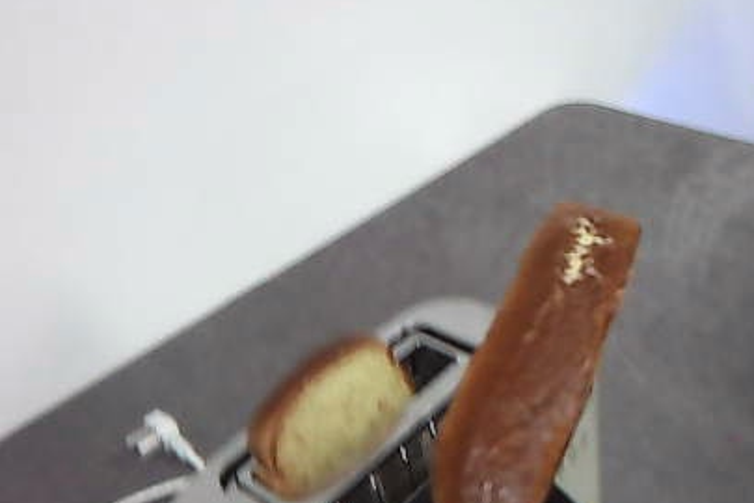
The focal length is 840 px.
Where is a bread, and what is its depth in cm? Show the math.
Pixel: (339, 405)
Edge pixels: (258, 478), (393, 357)
Apparent size = √((393 - 258)² + (478 - 357)²) = 181 px
Actual size ≈ 10.0 cm
Depth = focal length · actual size / apparent size = 840 · 10.0 / 181 = 46.4 cm
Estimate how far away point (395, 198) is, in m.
1.06
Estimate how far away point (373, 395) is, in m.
0.49
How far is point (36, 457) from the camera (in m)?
0.76
